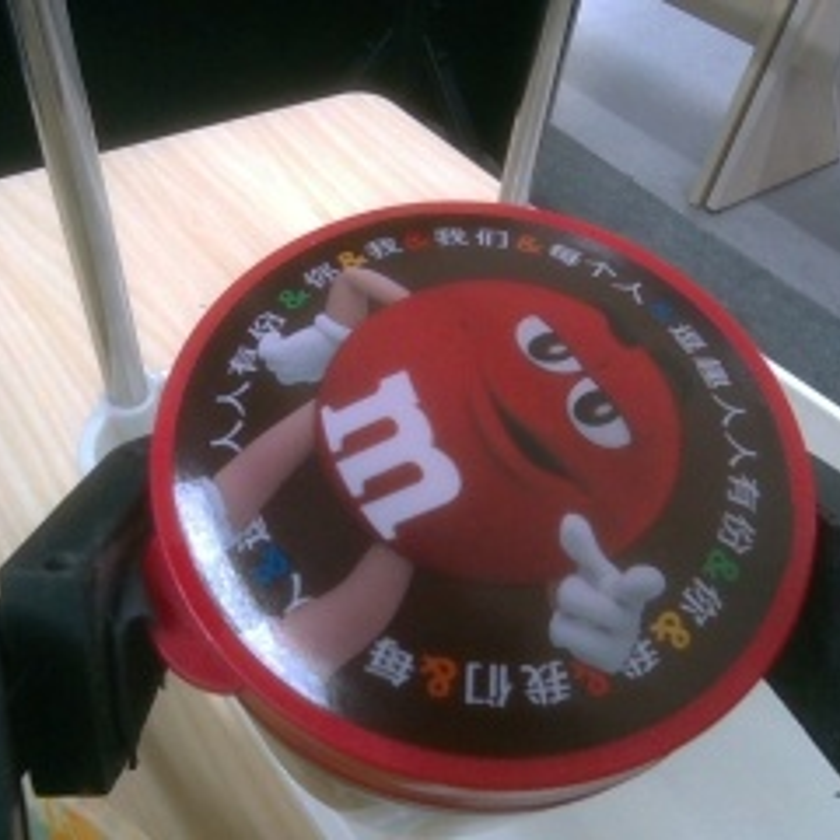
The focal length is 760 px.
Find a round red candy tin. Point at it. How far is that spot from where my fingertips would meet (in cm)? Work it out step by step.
Where the fingertips would meet: at (436, 464), depth ≈ 11.2 cm
Round red candy tin: at (484, 498), depth ≈ 7.5 cm
Ahead = object depth − fingertip depth = 7.5 − 11.2 = -3.7 cm
Right of the fingertips ≈ 0.2 cm
Down from the fingertips ≈ 0.1 cm
Straight-line distance = √(ahead² + right² + down²) = √((-3.7)² + 0.2² + 0.1²) = 3.7 cm
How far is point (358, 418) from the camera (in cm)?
7.8
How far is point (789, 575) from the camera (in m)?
0.07
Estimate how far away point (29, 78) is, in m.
0.16
